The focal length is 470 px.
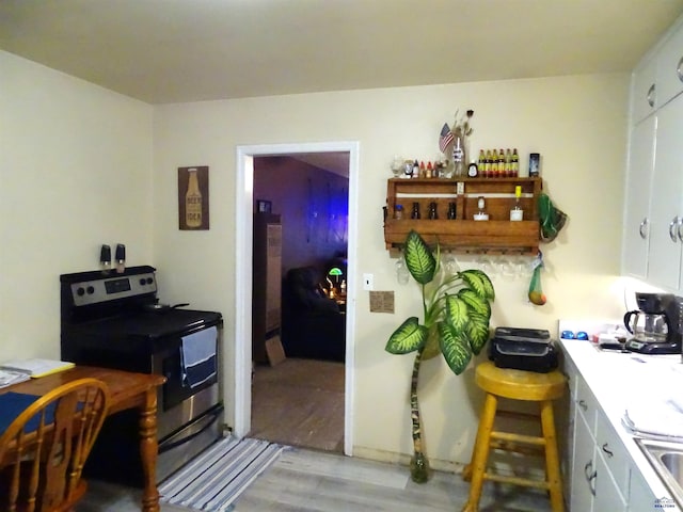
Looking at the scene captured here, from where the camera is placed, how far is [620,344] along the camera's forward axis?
232 cm

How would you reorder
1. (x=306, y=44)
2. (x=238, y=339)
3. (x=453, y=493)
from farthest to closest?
(x=238, y=339)
(x=453, y=493)
(x=306, y=44)

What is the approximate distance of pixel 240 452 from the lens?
3.06 meters

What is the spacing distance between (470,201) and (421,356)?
94 cm

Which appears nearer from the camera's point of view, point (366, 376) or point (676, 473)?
point (676, 473)

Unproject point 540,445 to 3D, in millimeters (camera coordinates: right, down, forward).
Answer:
(1014, 965, 2410)

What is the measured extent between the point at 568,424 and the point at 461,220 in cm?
121

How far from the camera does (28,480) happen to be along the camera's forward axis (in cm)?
180

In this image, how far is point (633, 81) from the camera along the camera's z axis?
8.01ft

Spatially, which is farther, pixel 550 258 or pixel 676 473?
pixel 550 258

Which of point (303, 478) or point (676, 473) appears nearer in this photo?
point (676, 473)

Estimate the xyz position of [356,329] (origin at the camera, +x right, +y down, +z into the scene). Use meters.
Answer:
(0.10, 0.46, 2.97)

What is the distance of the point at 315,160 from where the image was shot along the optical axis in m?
5.86

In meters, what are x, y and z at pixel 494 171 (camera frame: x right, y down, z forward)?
(0.84, -0.46, 2.59)

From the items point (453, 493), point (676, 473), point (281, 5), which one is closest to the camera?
point (676, 473)

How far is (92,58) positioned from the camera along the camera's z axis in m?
2.41

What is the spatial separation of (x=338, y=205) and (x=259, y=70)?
16.2 feet

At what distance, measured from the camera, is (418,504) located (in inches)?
98.7

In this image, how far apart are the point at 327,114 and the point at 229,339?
1626 millimetres

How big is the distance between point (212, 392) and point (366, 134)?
1.92 m

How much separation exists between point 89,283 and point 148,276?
504mm

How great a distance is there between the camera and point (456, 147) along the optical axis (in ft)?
8.72

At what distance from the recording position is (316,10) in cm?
184
